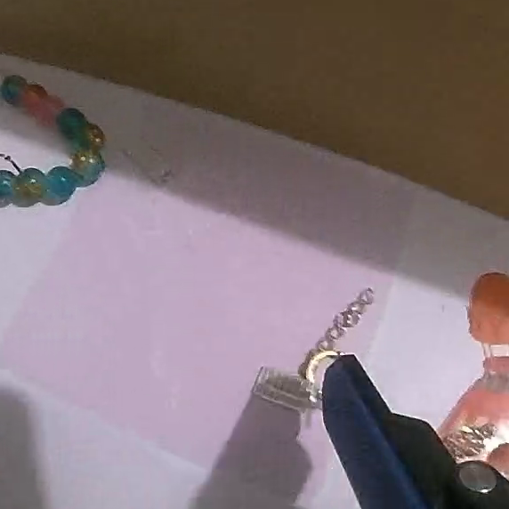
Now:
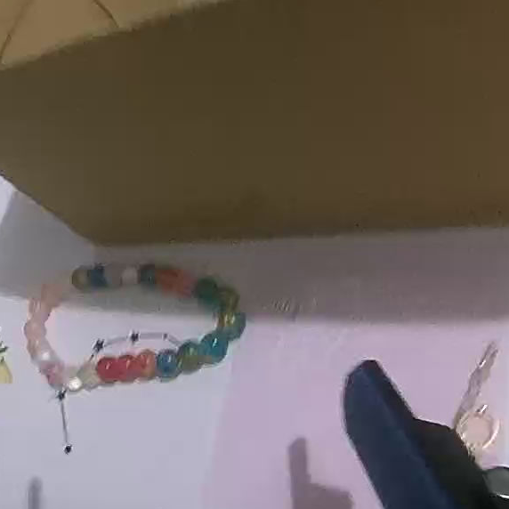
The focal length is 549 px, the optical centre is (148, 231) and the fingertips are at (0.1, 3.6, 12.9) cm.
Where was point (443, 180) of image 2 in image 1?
[378, 103]
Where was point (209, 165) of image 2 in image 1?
out of view
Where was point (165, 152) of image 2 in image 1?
out of view
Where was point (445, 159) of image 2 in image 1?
[392, 80]
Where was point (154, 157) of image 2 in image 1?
out of view
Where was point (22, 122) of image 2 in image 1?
out of view
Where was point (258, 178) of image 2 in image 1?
[187, 16]
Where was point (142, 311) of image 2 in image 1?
out of view
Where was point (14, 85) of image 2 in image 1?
out of view
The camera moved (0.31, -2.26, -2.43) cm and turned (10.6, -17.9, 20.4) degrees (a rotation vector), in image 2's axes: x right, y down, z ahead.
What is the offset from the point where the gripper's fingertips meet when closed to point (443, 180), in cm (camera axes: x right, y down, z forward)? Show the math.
Same point in image 1: (378, 103)
Lens distortion: too large to triangulate
Depth ≈ 13.9 cm
Right of the camera ≈ 8.4 cm
Down from the camera ≈ -1.5 cm
From the fingertips = (right, down, depth) - fingertips = (8.4, -1.5, 13.9) - (0.1, 3.6, 12.9) = (8.3, -5.1, 1.0) cm
Between the fingers? no
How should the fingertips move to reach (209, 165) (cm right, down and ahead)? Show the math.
Same point in image 1: out of view, so can't triangulate
Depth ≈ 16.4 cm
Right of the camera = (x - centre x) × depth / focal length = (209 - 148) × 16.4 / 549 = 1.8 cm
Down from the camera = (y - centre y) × depth / focal length = (165 - 231) × 16.4 / 549 = -2.0 cm
From the fingertips = (right, down, depth) - fingertips = (1.8, -2.0, 16.4) - (0.1, 3.6, 12.9) = (1.7, -5.6, 3.5) cm
Between the fingers? no
